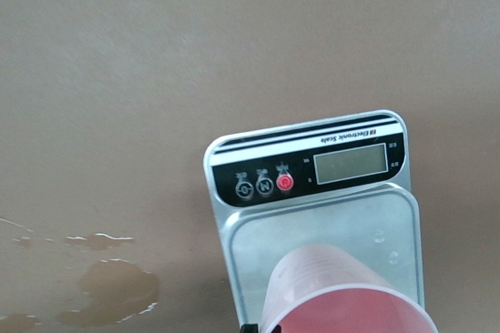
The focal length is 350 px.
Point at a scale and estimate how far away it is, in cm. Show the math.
Location: (292, 186)
Edge pixels: (219, 235), (417, 205)
Apparent size = sqrt((417 - 219)**2 + (235 - 205)**2) = 200 px
True size ~ 14.8 cm
Depth = focal length * true size / apparent size = 350 * 14.8 / 200 = 25.9 cm
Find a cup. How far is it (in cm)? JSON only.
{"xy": [345, 320], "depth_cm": 22.2}
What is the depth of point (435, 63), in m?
0.268
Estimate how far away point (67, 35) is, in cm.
22.7
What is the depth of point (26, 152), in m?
0.240
